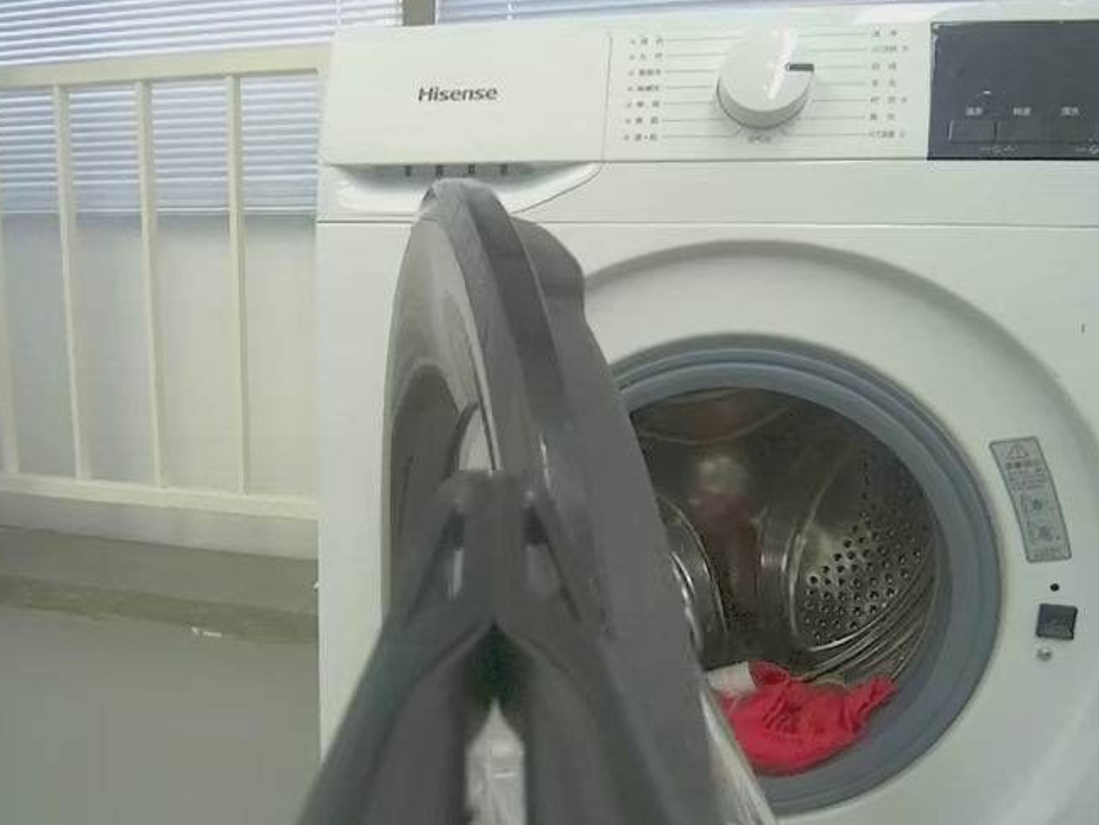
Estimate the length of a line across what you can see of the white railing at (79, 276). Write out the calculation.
Actual size ≈ 86.2 cm
Endpoints: (73, 63), (86, 500)
Size in the image = sqrt((86 - 73)^2 + (500 - 63)^2) = 437 px
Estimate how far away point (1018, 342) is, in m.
0.49
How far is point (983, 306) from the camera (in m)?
0.49
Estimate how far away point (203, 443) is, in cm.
168.0
